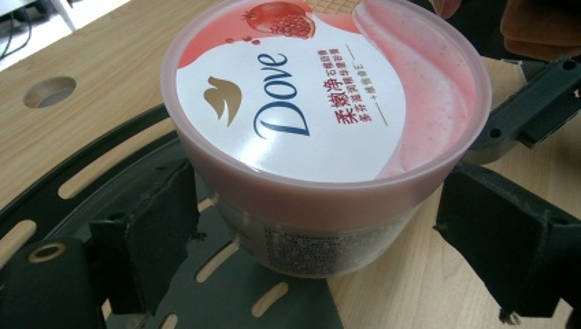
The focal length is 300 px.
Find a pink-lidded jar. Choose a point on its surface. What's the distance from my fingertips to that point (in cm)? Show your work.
Where the fingertips would meet: at (315, 184), depth ≈ 11.4 cm
Pink-lidded jar: at (328, 106), depth ≈ 7.2 cm
Forward = object depth - fingertip depth = 7.2 - 11.4 = -4.2 cm
Right of the fingertips ≈ -0.1 cm
Down from the fingertips ≈ -2.2 cm
Distance = √(forward² + right² + down²) = √((-4.2)² + (-0.1)² + (-2.2)²) = 4.7 cm
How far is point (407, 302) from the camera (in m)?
0.169
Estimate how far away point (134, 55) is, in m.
0.334
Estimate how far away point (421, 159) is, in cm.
6.3
